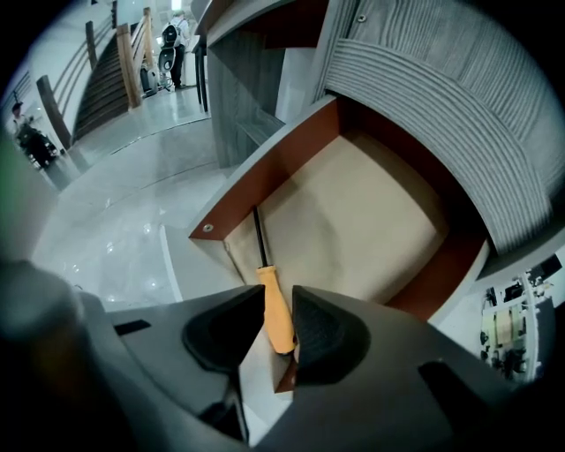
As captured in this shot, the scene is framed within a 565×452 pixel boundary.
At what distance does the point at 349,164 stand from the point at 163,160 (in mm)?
892

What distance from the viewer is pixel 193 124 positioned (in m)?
0.515

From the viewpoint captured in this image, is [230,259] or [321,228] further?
[230,259]

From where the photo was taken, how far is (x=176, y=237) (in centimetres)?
11.8

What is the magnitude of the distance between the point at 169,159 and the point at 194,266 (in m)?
0.814

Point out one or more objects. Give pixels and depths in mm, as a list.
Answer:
- screwdriver (271, 288): 137 mm

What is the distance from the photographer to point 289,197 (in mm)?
162

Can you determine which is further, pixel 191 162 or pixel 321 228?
pixel 191 162

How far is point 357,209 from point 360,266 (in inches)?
2.29

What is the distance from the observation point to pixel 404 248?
0.338 ft

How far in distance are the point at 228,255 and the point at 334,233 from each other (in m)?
0.140

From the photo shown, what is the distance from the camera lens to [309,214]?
14.8 centimetres

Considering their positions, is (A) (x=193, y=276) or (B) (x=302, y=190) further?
(B) (x=302, y=190)

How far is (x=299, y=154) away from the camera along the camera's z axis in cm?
14.1

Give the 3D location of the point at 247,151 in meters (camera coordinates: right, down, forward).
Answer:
(-0.205, -0.428, 0.726)

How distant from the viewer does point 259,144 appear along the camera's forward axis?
473 millimetres

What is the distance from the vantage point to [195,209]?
57.2 centimetres

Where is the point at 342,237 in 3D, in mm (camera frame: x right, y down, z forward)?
(63, 15, 130)
